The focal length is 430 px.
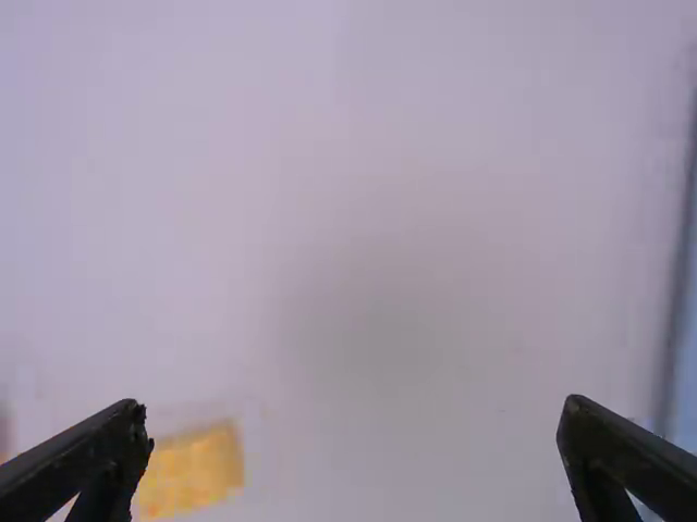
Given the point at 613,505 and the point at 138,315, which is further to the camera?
the point at 138,315

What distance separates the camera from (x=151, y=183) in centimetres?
22.0

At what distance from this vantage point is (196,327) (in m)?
0.221

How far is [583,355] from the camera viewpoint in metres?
0.226

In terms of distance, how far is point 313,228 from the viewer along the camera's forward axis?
0.222 meters

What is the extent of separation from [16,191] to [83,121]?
0.050m

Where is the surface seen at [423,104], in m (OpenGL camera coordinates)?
(0.038, 0.084, -0.223)

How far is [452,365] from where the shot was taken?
8.84 inches

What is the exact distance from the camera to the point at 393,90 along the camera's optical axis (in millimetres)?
223

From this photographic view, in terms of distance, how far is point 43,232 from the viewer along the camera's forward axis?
0.718 ft

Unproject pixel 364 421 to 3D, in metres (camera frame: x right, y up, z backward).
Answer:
(0.008, -0.082, -0.224)

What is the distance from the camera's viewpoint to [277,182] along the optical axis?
0.727 feet

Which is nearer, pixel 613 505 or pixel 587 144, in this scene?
pixel 613 505

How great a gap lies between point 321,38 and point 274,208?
0.092 m

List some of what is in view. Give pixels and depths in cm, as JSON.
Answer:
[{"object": "yellow block", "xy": [191, 471], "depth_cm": 22.2}]

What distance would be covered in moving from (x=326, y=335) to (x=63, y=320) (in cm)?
13.7

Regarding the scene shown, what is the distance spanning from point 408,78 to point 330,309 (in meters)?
0.127
